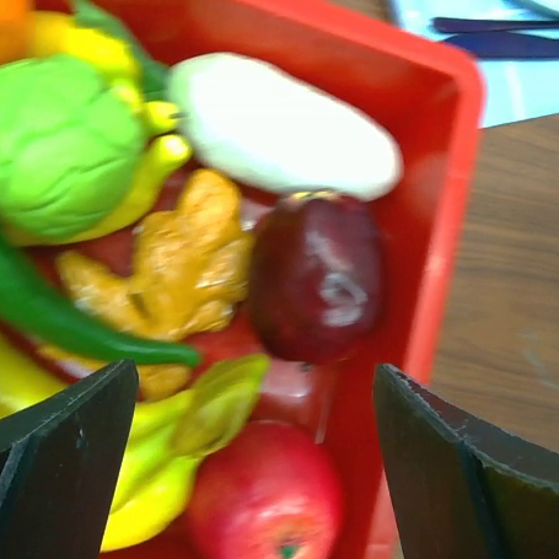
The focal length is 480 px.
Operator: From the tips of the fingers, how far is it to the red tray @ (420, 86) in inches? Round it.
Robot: 7
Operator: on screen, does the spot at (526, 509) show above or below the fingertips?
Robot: below
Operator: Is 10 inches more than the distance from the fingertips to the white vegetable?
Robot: yes
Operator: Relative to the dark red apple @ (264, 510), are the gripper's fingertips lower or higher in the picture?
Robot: higher
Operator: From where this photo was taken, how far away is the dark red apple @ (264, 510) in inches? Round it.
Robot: 8
